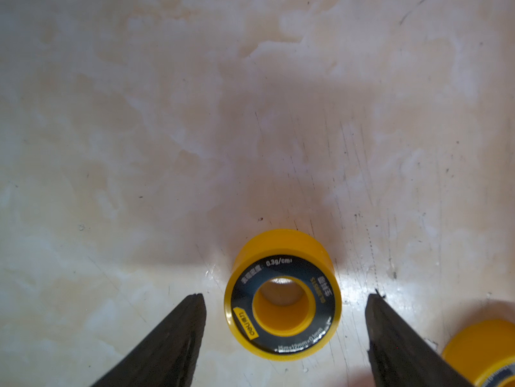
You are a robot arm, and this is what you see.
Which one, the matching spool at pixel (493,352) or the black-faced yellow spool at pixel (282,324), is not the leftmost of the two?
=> the matching spool
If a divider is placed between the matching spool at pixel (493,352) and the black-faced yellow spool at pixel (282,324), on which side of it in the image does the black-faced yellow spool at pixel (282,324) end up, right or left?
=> left
